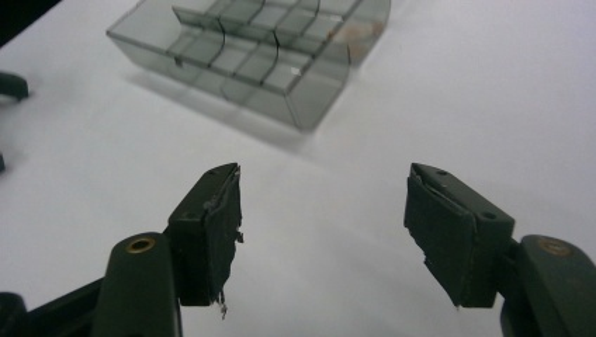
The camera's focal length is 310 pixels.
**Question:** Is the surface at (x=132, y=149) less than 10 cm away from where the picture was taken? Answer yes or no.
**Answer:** no

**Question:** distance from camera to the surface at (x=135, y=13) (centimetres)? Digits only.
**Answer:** 24.9

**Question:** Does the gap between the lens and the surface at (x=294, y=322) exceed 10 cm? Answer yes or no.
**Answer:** yes

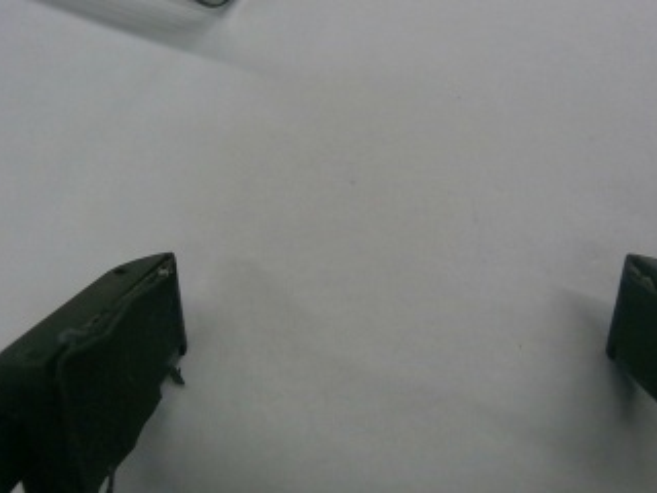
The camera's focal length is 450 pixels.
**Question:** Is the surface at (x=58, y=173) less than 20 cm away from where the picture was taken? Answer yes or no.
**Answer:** yes

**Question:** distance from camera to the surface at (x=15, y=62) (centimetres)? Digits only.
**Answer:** 14.2

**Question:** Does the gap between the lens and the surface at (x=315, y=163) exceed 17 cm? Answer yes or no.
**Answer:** no

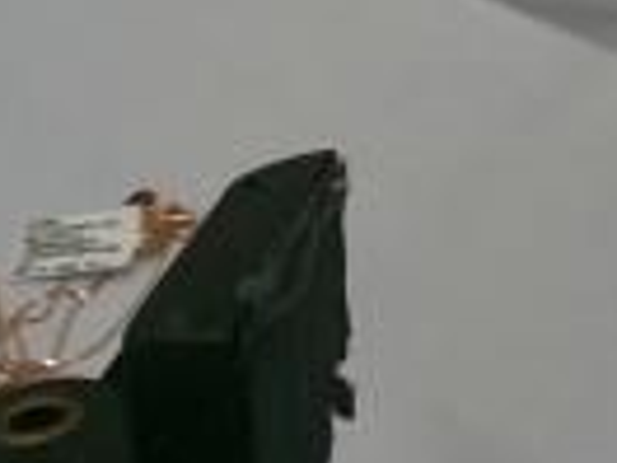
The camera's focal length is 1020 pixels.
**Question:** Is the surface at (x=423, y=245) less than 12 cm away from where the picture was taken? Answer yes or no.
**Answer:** no

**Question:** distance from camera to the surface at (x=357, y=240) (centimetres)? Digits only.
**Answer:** 21.3

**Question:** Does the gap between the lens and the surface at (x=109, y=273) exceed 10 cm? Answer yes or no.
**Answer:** yes

